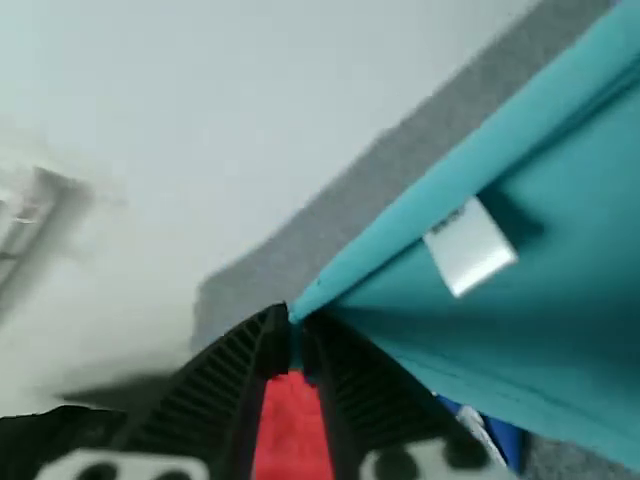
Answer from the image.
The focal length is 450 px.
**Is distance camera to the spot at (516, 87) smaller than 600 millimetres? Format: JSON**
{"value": true}

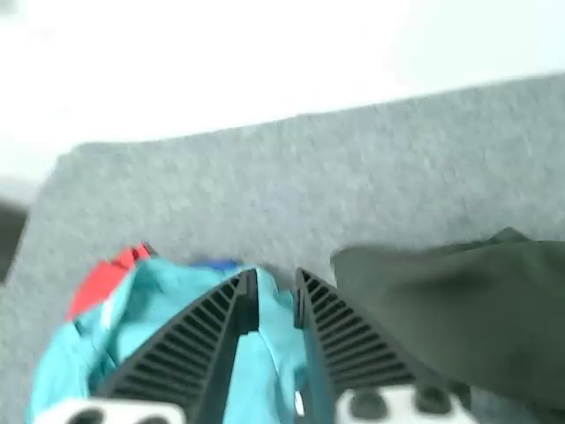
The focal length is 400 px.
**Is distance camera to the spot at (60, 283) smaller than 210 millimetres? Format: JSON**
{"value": false}

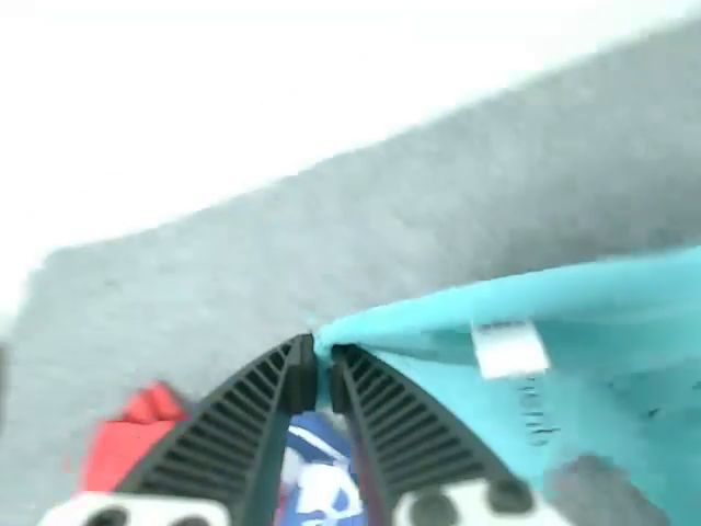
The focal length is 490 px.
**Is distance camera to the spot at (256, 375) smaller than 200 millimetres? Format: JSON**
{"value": true}

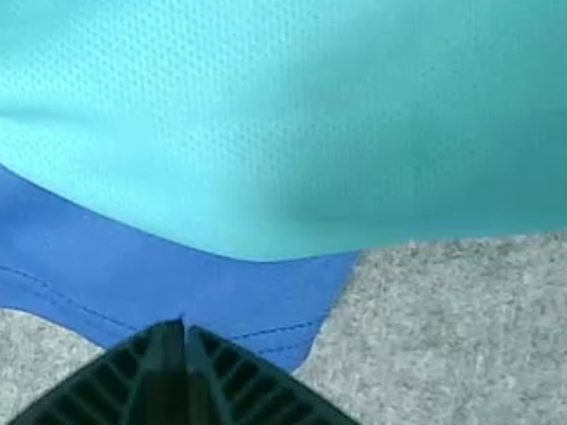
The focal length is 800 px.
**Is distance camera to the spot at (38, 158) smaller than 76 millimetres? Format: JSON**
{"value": false}

